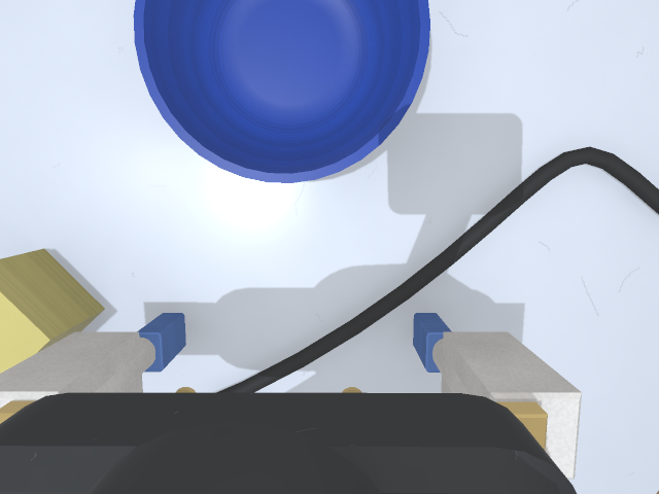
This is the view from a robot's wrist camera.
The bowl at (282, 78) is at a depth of 14.8cm.
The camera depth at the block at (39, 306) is 14.2cm.
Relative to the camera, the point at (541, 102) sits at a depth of 15.2cm.
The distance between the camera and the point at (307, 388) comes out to 17.1cm.
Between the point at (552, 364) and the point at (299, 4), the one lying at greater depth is the point at (552, 364).
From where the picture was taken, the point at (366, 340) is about 16.8cm away.
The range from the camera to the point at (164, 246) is 16.3cm.
